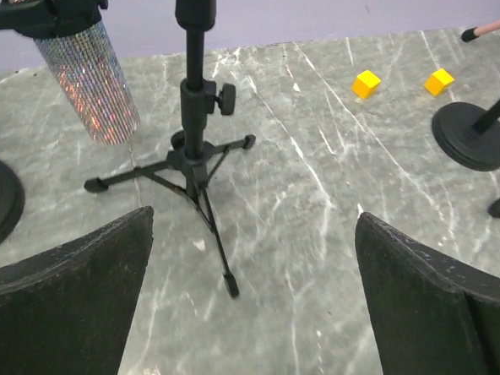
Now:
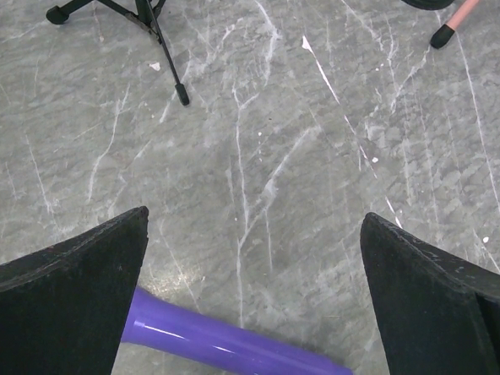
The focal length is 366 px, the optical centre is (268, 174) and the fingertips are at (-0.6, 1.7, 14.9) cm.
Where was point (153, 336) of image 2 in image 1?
out of view
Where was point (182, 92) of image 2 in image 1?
[231, 282]
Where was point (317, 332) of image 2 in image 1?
out of view
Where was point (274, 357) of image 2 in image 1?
out of view
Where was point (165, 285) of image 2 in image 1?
out of view
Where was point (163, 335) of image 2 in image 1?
out of view
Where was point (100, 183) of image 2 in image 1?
out of view
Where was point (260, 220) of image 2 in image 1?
out of view
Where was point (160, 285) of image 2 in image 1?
out of view
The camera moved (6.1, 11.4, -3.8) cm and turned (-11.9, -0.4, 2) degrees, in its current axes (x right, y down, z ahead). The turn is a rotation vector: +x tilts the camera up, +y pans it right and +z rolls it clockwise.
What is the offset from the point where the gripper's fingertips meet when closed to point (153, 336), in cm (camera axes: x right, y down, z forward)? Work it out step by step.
Same point in image 1: out of view, so can't triangulate
Depth ≈ 27.2 cm
Right of the camera = (x - centre x) * depth / focal length = (153 - 268) * 27.2 / 366 = -8.5 cm
Down from the camera = (y - centre y) * depth / focal length = (336 - 174) * 27.2 / 366 = 12.0 cm
Offset = (right, down, depth) - fingertips = (-8.5, 12.0, 27.2) - (-0.6, 1.7, 14.9) = (-7.9, 10.3, 12.3) cm
Between the fingers? no
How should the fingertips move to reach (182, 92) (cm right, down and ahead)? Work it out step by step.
Same point in image 1: (231, 282)
Lens distortion: small
With the camera's turn undone = (231, 282) rotated by (11.9, 0.4, -2) degrees = (237, 204)
Parallax in y = 204 - 92 = 112 px
Pixels from centre = 204 - 174 = 30 px
Depth = (focal length * move down - pixels from centre * move ahead) / parallax = (366 * 11.4 - 30 * (-3.8)) / 112 = (4172.4 - (-114)) / 112 = 4286.4 / 112 = 38.3 cm
Right of the camera = (x - centre x) * depth / focal length = (182 - 268) * 38.3 / 366 = -9.0 cm
Down from the camera = (y - centre y) * depth / focal length = (92 - 174) * 38.3 / 366 = -8.6 cm
Offset = (right, down, depth) - fingertips = (-9.0, -8.6, 38.3) - (-0.6, 1.7, 14.9) = (-8.4, -10.3, 23.4) cm
Between the fingers? no
